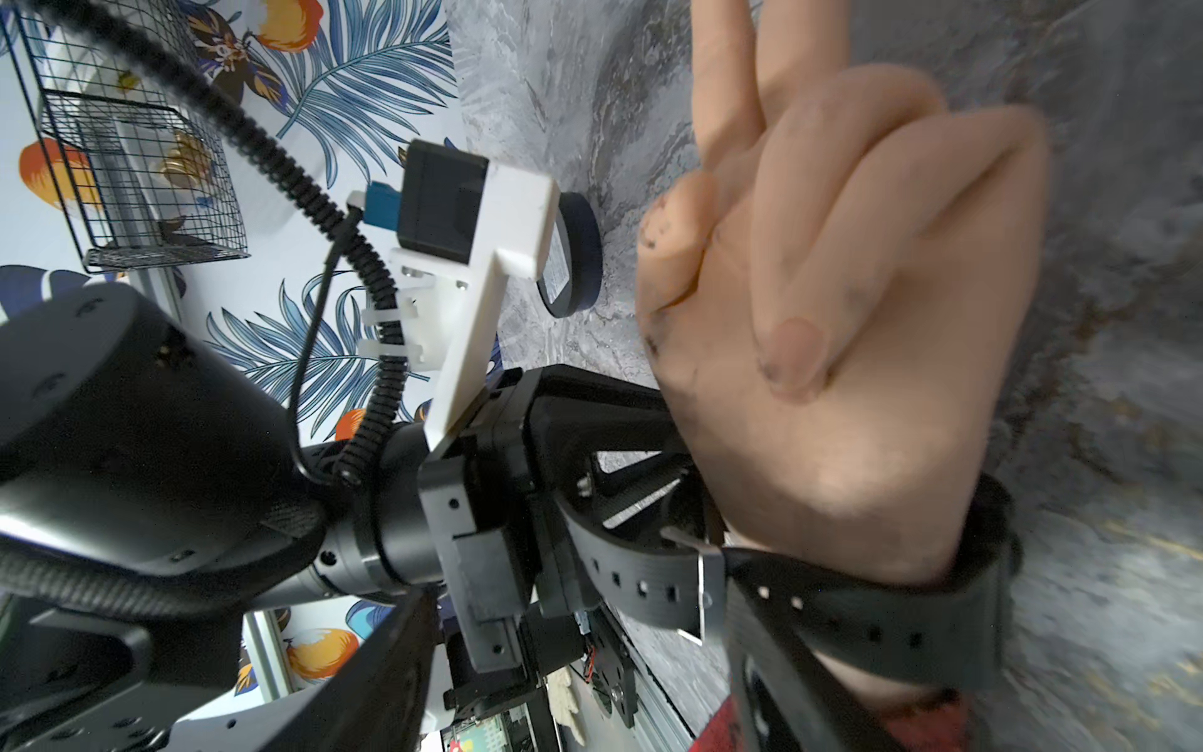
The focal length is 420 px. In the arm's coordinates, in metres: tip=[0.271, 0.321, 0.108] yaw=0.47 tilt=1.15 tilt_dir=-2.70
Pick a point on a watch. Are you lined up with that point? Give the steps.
Watch: pixel (912, 625)
Spot straight below the gripper: (649, 581)
Offset right in the picture ≈ 0.036 m
Offset up in the picture ≈ 0.012 m, ignoring height (the point only appears below the landing spot because of the viewpoint)
Picture right, in the arm's axes = (cos(yaw), sin(yaw)) = (cos(0.47), sin(0.47)) = (0.892, 0.453)
Picture up, in the arm's axes = (-sin(yaw), cos(yaw)) = (-0.453, 0.892)
Move = offset right × picture right + offset up × picture up = 0.036 × (0.892, 0.453) + 0.012 × (-0.453, 0.892) = (0.027, 0.027) m
Goal = tip + move = (0.271, 0.321) + (0.027, 0.027) = (0.298, 0.348) m
Length of the move = √(0.027² + 0.027²) = 0.038 m
Lined up (within 0.02 m)? 0.038 ≥ 0.02, so no
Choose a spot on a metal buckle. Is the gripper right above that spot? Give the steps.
Metal buckle: pixel (705, 585)
Spot straight below the gripper: (649, 581)
Offset right in the picture ≈ 0.009 m
Offset up in the picture ≈ 0.004 m
Picture right, in the arm's axes = (cos(yaw), sin(yaw)) = (cos(0.47), sin(0.47)) = (0.892, 0.453)
Picture up, in the arm's axes = (-sin(yaw), cos(yaw)) = (-0.453, 0.892)
Move = offset right × picture right + offset up × picture up = 0.009 × (0.892, 0.453) + 0.004 × (-0.453, 0.892) = (0.006, 0.008) m
Goal = tip + move = (0.271, 0.321) + (0.006, 0.008) = (0.277, 0.329) m
Length of the move = √(0.006² + 0.008²) = 0.010 m
Lined up (within 0.02 m)? 0.010 < 0.02, so yes
